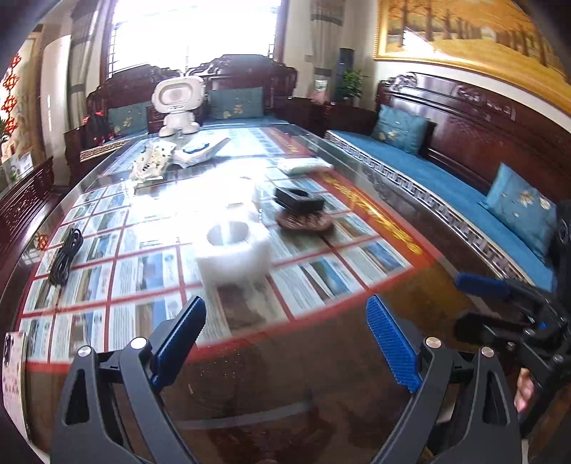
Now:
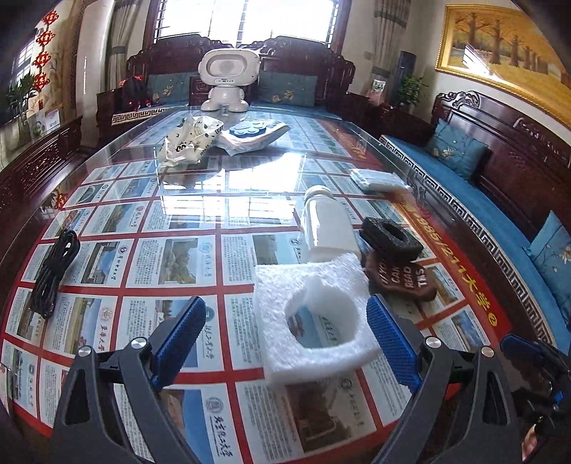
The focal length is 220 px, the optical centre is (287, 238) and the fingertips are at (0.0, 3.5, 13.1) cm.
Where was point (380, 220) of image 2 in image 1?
[289, 188]
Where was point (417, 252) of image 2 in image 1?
[319, 203]
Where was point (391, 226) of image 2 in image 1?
[299, 190]
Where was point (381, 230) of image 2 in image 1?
[285, 192]
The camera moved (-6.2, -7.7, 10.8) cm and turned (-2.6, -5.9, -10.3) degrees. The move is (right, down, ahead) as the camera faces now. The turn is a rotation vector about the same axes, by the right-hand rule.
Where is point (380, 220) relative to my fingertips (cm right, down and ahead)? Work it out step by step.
Match in image 1: (289, 188)
Lens distortion: too large to triangulate
Depth by eye ≈ 27.3 cm
Right of the camera ≈ 12.4 cm
Down from the camera ≈ -2.3 cm
Offset = (right, down, depth) − fingertips = (12.4, -2.3, 27.3) − (0.0, 3.5, 13.1) = (12.4, -5.8, 14.2) cm
Between the fingers? no
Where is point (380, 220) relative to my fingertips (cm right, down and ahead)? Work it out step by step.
Match in image 1: (289, 188)
Lens distortion: too large to triangulate
Depth by eye ≈ 27.6 cm
Right of the camera ≈ 12.5 cm
Down from the camera ≈ -2.5 cm
Offset = (right, down, depth) − fingertips = (12.5, -2.5, 27.6) − (0.0, 3.5, 13.1) = (12.5, -6.0, 14.5) cm
Between the fingers? no
